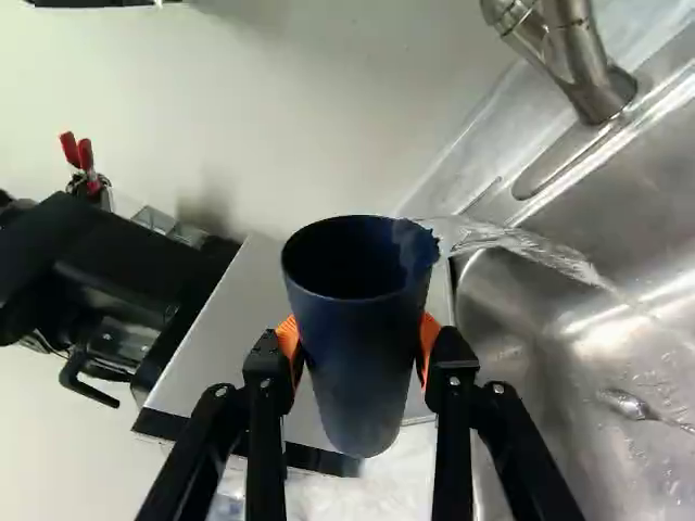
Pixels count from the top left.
Input: Can you see the spoon? (Y/N)
Output: Y
